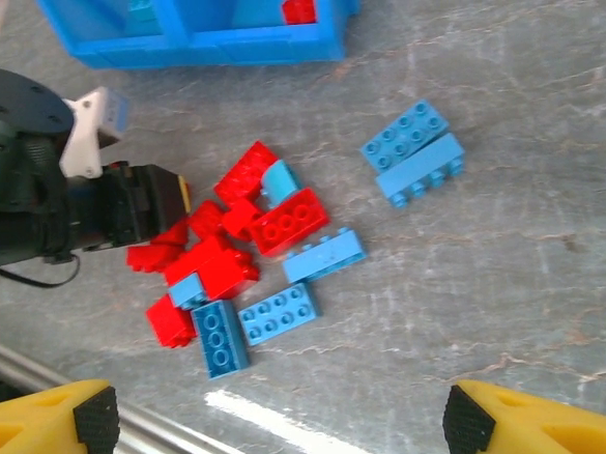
[request] Would a rightward swipe starting at the light-blue lego at (438, 161), as seen by the camera, head toward the red lego at (300, 215)?
Options: yes | no
[reply] no
[request] Suppose the light-blue lego at (438, 161) gets towed away from the red lego at (300, 215). Which side of the light-blue lego at (438, 161) is at the back, right or left?
Options: right | left
[reply] left
